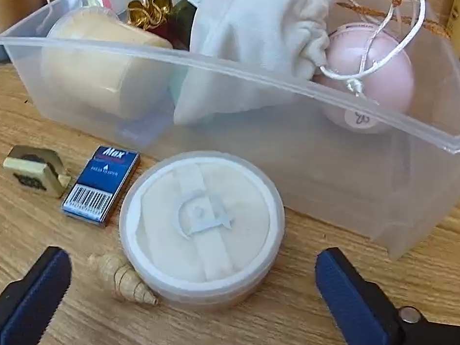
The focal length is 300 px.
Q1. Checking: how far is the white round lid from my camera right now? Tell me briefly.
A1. Estimated at 11.1 cm.

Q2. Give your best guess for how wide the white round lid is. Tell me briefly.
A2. About 6.3 cm across.

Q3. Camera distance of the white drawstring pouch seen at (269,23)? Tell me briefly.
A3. Close to 11.9 cm.

